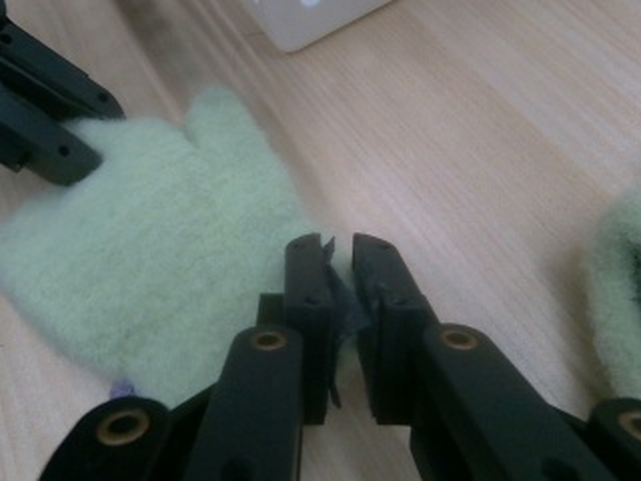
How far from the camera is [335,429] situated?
0.347ft

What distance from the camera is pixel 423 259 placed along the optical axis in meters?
0.121

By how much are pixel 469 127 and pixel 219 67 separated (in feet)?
0.294

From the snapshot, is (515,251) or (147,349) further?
(515,251)

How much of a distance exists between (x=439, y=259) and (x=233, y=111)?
0.070 m

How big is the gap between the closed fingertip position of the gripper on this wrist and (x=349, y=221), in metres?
0.020

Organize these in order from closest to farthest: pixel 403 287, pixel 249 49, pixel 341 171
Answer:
pixel 403 287
pixel 341 171
pixel 249 49

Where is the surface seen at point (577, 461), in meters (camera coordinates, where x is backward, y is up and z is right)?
(-0.047, -0.023, 0.027)

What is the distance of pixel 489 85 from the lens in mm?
142

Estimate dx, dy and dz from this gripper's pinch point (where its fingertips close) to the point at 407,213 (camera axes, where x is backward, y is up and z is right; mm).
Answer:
(-14, 14, 23)

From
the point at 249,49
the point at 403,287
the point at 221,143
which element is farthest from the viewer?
the point at 249,49

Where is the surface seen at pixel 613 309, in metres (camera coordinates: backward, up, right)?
(-0.100, -0.015, 0.065)

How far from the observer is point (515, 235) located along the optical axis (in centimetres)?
12.1

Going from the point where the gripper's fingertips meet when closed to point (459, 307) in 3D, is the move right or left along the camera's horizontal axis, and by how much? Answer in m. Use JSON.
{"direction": "right", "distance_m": 0.034}

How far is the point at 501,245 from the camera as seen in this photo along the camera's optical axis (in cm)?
12.0

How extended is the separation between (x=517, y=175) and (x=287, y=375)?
0.100 metres

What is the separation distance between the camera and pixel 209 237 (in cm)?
9.8

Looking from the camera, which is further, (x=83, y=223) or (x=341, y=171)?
(x=341, y=171)

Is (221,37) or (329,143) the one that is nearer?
(329,143)

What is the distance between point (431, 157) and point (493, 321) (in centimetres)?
5.1

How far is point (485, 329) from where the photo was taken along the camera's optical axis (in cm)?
11.2

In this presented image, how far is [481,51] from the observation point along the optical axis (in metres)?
0.147

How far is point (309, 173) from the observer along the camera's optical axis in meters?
0.135

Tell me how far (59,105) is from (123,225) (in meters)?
0.054

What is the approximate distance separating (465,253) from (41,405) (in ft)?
0.405

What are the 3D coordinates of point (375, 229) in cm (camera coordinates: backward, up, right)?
(-12.6, 0.3, 1.6)

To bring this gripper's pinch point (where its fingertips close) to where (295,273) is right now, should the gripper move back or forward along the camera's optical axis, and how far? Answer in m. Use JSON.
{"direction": "back", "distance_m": 0.032}
